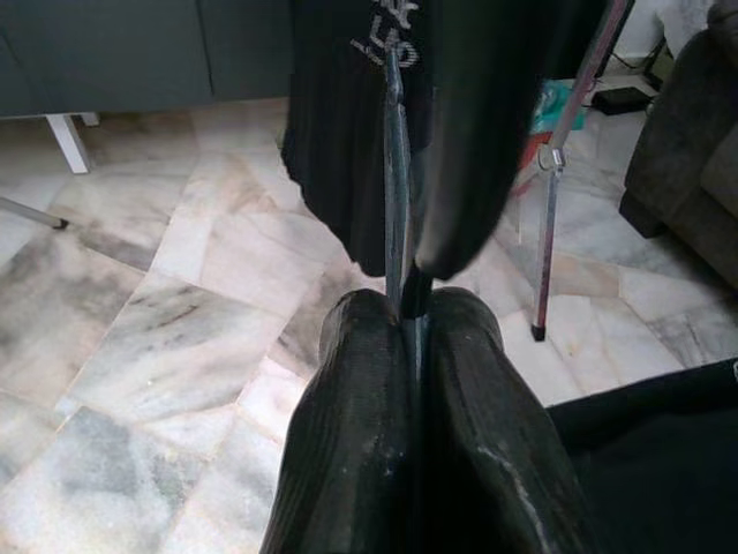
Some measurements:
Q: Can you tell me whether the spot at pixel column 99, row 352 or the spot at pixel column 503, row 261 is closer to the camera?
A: the spot at pixel column 99, row 352
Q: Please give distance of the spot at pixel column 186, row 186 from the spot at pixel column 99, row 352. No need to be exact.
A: ~51 cm
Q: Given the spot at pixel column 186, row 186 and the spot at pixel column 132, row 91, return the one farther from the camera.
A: the spot at pixel column 186, row 186
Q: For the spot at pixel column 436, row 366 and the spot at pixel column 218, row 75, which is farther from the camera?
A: the spot at pixel column 218, row 75
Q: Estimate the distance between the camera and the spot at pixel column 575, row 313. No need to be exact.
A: ~104 cm
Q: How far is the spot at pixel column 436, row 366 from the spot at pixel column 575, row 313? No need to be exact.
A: ~107 cm
